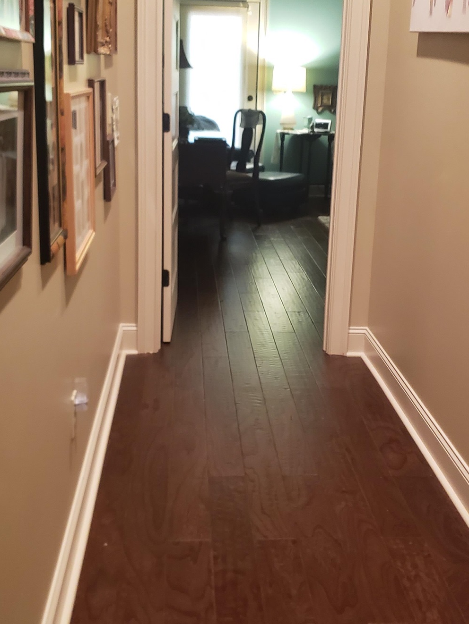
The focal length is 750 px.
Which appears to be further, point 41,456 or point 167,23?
point 167,23

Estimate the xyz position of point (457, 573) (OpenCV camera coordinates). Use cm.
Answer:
(61, 71, 207)

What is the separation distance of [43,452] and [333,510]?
1073 mm

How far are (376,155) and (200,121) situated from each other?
370 cm

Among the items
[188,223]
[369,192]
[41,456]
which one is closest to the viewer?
[41,456]

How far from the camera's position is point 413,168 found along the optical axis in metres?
2.82

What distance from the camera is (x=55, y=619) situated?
5.70 feet

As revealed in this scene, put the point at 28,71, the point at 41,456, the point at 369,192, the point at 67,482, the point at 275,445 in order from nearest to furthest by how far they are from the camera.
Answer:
the point at 28,71 → the point at 41,456 → the point at 67,482 → the point at 275,445 → the point at 369,192

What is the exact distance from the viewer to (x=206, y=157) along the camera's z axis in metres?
5.63

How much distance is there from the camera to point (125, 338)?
3443mm

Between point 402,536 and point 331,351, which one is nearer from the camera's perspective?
point 402,536

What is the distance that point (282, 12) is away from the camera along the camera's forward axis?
22.9 feet

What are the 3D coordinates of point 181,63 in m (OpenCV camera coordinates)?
(-0.41, -1.90, 5.61)

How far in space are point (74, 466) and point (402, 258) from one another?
5.10ft

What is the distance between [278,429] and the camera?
9.28ft

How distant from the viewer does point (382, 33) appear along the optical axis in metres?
3.13

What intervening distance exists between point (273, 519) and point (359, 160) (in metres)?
1.68

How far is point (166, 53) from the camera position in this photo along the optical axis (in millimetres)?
3119

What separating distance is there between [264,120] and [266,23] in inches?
47.3

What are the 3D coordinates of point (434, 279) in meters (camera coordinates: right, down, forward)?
(0.70, -0.11, 2.60)

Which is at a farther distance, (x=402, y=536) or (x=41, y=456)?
(x=402, y=536)

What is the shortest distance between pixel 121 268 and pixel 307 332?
1042 mm

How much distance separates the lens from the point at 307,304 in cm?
424
